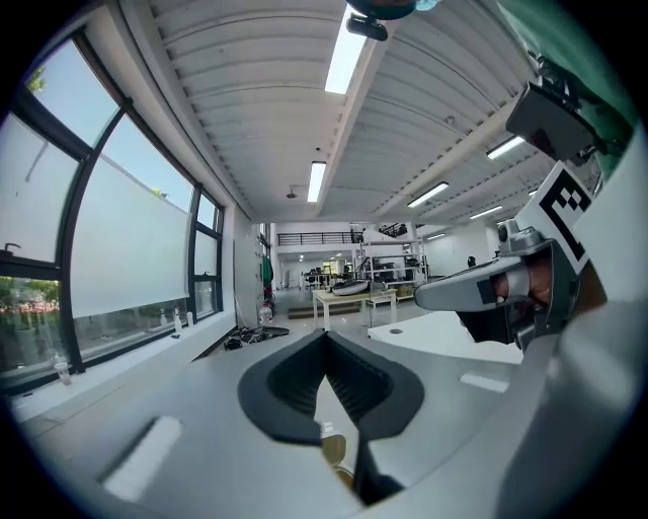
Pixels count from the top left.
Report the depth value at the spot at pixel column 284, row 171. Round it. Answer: 249cm.
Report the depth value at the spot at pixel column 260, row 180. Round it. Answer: 267cm.
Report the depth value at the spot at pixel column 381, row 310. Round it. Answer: 354cm.
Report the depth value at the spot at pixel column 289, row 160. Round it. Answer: 221cm.
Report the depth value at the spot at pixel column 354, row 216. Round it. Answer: 444cm.
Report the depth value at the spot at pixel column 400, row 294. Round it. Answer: 404cm.
